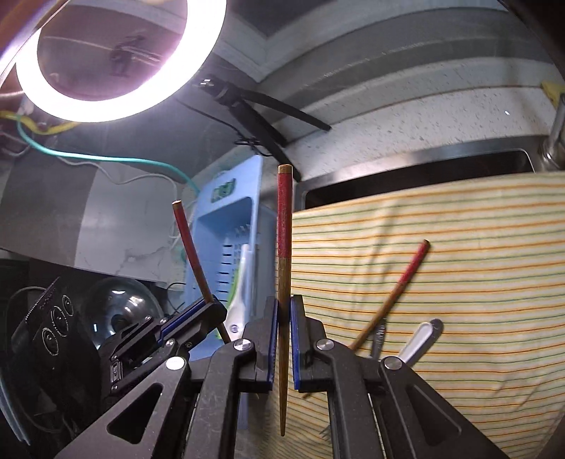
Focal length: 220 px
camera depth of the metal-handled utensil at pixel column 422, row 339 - 15.4 centimetres.
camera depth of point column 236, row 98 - 22.1 centimetres.
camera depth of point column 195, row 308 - 15.3 centimetres.
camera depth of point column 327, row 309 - 22.9 centimetres.
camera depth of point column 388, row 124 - 25.2 centimetres.
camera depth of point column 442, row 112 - 19.5 centimetres.
